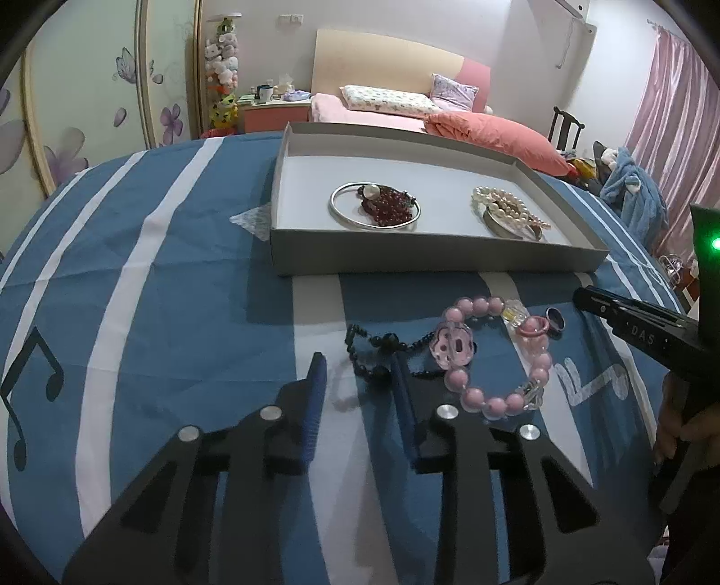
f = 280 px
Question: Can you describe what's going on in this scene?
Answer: Several pieces of jewelry are laid out in a bedroom, some inside a shallow box and others on the striped cloth in front of it. Black gripper fingers reach in from the bottom, and a hand holds another black device at the right. A bed with pillows and a pink curtain can be seen in the background.

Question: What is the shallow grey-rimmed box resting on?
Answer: A blue and white striped cloth

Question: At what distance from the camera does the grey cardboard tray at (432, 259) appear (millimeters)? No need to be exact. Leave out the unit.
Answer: 169

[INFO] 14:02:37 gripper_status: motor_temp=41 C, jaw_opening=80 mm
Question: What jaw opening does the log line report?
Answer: The log reports a jaw opening of 80 mm.

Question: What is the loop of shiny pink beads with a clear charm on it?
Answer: A beaded bracelet

